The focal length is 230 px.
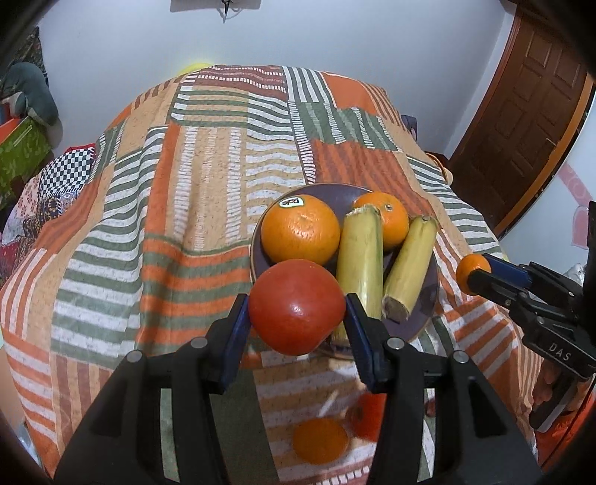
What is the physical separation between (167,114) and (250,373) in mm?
335

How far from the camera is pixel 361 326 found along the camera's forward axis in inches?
3.51

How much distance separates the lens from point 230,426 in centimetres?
12.1

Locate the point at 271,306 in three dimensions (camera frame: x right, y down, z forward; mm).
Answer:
(-12, 29, 98)

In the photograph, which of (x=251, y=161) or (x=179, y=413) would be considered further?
(x=251, y=161)

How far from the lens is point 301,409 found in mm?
138

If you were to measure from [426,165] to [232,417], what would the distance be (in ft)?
1.679

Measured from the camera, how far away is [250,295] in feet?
0.359

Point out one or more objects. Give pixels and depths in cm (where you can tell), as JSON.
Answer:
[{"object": "brown wooden door", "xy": [529, 131]}, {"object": "round dark purple plate", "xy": [428, 295], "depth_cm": 19.9}, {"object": "smaller orange", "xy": [389, 218], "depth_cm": 20.7}, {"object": "glossy round red tomato", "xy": [295, 306], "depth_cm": 9.6}, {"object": "pale blue wall", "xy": [298, 37]}, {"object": "white sticker", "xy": [291, 202], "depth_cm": 18.3}]

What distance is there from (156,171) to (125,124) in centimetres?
22.1

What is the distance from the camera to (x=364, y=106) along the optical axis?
436mm

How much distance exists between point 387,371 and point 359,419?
0.093m

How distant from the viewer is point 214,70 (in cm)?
33.8

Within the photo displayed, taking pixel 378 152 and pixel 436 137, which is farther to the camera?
pixel 436 137

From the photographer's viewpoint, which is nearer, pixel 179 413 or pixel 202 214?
pixel 179 413

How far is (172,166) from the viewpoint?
224mm

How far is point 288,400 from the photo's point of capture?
0.142 m

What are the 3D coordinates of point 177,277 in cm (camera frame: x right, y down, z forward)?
(-10.8, 3.2, 18.2)
